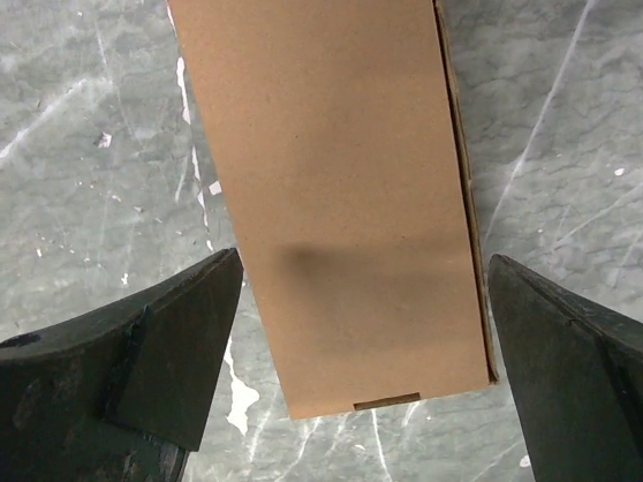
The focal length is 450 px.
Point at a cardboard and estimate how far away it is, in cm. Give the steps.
Position in the image: (318, 61)
Endpoints: (229, 208), (467, 160)
Apparent span = √((467 - 229)² + (208 - 160)²) = 243 px
Real span ≈ 9.3 cm
Distance from the camera = focal length · real span / apparent span = 450 · 9.3 / 243 = 17.2 cm
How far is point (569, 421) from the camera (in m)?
0.095
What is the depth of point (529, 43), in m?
0.207
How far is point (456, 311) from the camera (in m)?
0.187
